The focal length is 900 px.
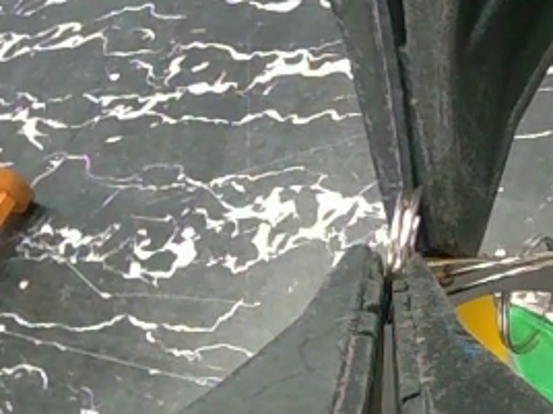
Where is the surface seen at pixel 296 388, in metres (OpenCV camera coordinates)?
(0.002, 0.017, 0.088)

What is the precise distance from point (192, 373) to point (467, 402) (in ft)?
1.175

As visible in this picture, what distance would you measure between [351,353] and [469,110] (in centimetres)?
6.1

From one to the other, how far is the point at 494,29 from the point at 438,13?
1.5 centimetres

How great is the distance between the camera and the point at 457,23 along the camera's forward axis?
0.447 feet

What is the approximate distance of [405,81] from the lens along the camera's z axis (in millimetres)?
144

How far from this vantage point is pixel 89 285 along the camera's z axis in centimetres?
49.6

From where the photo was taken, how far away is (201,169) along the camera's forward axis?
1.673ft

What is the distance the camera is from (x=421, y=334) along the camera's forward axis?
4.01 inches

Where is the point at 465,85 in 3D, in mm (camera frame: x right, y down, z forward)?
(31, -20, 142)

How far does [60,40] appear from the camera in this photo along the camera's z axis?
2.153 feet

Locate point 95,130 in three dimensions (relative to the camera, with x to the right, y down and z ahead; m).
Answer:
(-0.110, -0.048, 0.575)

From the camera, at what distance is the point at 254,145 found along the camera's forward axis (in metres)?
0.501

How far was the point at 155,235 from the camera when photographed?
49.5 centimetres

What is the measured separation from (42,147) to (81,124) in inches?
1.14

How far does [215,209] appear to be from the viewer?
487 millimetres

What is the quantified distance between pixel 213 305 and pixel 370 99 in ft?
1.022

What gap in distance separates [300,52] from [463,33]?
0.398 metres
